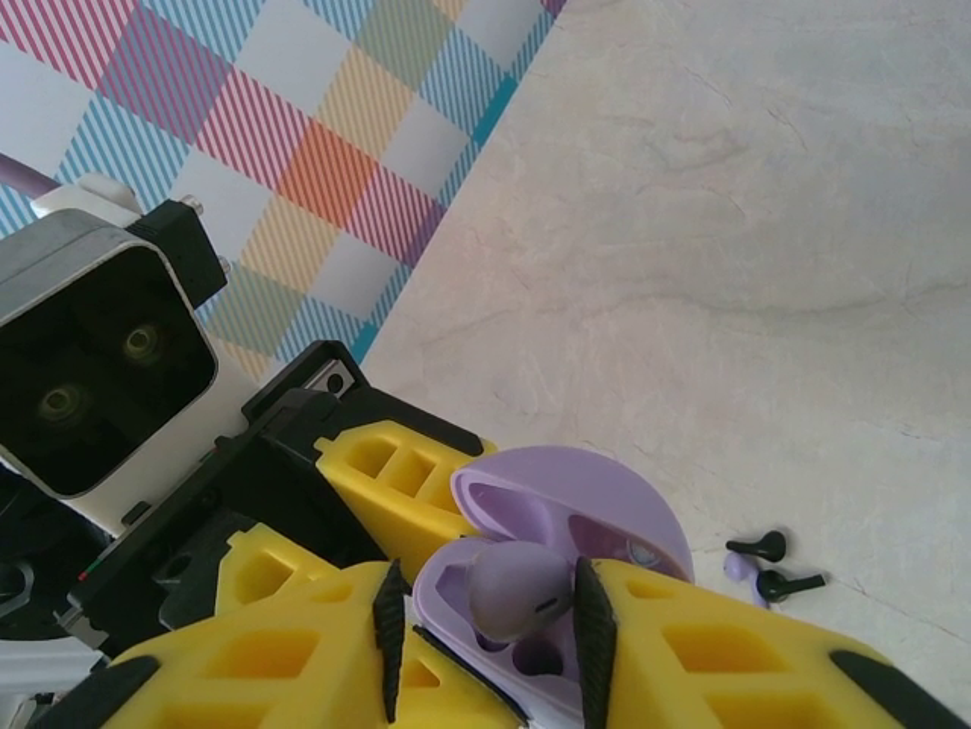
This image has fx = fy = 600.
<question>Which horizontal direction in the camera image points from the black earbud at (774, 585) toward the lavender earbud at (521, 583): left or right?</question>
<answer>left</answer>
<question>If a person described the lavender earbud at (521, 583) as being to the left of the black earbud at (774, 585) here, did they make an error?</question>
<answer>no</answer>
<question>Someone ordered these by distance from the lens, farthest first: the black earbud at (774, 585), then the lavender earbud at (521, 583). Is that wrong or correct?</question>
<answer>correct</answer>
